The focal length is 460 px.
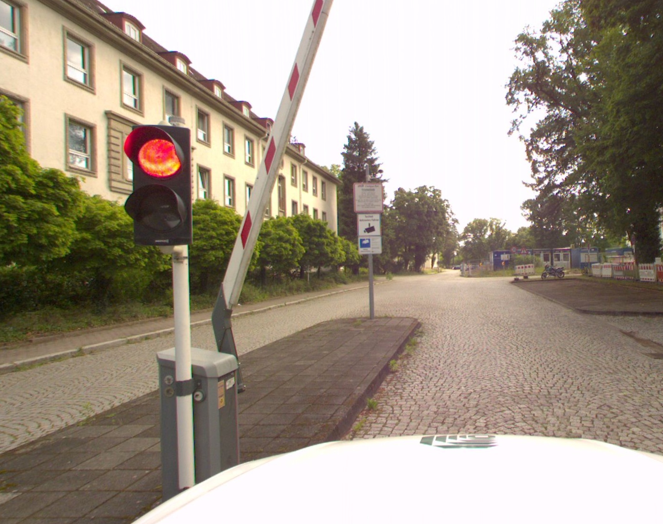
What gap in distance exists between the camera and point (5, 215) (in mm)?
11415

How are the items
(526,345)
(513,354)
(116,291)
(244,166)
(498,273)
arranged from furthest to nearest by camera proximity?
(498,273) → (244,166) → (116,291) → (526,345) → (513,354)

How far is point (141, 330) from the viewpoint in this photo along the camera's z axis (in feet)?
49.3

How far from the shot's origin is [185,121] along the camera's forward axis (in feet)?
9.25

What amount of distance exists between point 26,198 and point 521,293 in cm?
2021

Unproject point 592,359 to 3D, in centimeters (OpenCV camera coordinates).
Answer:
(423, 159, 670)

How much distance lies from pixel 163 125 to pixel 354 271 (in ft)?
173

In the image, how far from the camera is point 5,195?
455 inches

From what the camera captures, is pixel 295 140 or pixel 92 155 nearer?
pixel 295 140

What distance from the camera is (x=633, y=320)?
1103 cm

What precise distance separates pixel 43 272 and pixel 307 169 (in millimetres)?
31964

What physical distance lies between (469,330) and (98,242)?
10735mm

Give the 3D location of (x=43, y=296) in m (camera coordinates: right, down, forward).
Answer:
(-9.09, 1.16, 18.43)

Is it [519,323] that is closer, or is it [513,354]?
[513,354]

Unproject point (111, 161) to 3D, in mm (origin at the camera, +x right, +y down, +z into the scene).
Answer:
(-9109, -4387, 23567)

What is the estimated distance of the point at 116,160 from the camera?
77.8 ft

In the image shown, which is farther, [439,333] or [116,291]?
[116,291]

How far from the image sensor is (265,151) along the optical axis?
3.02 m

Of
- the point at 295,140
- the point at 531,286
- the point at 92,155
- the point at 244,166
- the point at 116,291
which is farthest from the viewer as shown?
the point at 244,166

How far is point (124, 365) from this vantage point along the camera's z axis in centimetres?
930

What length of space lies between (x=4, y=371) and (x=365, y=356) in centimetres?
712

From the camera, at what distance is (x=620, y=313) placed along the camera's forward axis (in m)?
12.4

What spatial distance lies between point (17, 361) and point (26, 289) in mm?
8040
